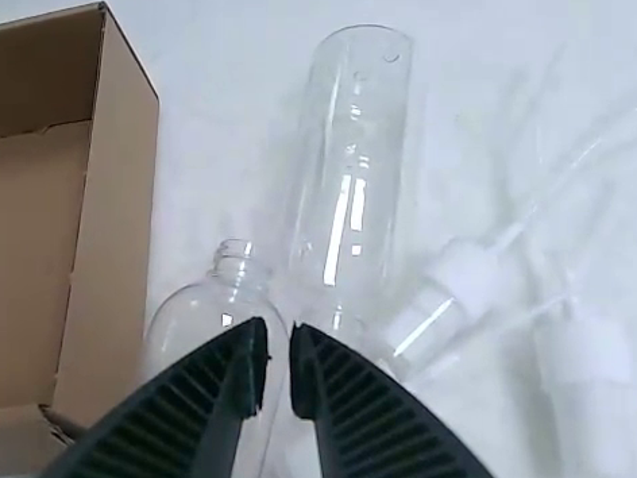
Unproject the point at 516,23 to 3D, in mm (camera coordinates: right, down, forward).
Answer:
(82, -90, 261)

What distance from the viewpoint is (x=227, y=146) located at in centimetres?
24.7

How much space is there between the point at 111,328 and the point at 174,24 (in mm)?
166

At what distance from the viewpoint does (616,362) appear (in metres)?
0.183

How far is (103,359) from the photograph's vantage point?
179 mm

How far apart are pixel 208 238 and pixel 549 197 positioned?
12.2 centimetres

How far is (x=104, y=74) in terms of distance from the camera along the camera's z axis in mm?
212

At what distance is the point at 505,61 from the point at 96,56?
161 mm

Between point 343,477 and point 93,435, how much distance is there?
0.131 feet

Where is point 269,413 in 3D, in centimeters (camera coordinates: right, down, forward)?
(-1.5, 5.4, 18.7)

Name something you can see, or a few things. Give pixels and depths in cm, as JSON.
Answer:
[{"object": "box wall", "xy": [112, 201], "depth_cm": 20.3}]

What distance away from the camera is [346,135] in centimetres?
24.0

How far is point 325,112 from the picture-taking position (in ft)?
0.813

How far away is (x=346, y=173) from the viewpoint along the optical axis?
0.758ft

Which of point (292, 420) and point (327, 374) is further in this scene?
point (292, 420)

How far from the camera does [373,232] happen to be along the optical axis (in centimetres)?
21.6

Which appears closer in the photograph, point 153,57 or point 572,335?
point 572,335

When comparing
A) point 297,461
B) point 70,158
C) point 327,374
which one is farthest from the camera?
point 70,158
